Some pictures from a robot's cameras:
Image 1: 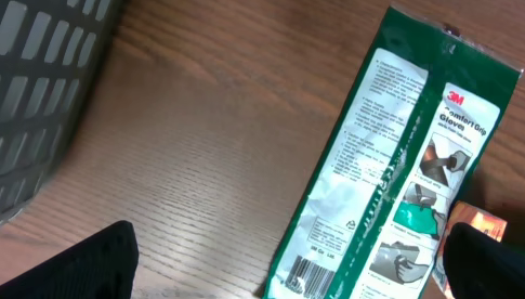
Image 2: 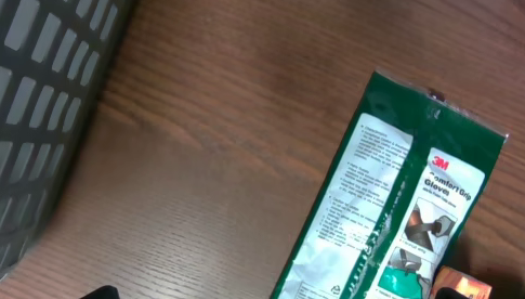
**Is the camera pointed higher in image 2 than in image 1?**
yes

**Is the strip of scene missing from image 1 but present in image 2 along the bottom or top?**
top

